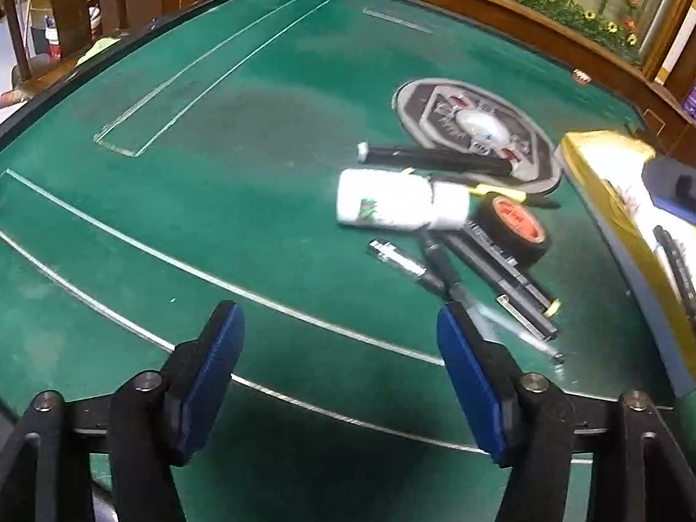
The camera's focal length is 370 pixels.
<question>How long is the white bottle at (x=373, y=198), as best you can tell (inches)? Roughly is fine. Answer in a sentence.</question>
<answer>The longest measurement of the white bottle at (x=373, y=198) is around 3 in.</answer>
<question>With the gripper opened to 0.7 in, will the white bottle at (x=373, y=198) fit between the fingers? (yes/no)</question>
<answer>no</answer>
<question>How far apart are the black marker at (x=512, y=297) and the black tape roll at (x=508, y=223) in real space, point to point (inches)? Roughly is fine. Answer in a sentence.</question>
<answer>The distance from the black marker at (x=512, y=297) to the black tape roll at (x=508, y=223) is 2 in.</answer>
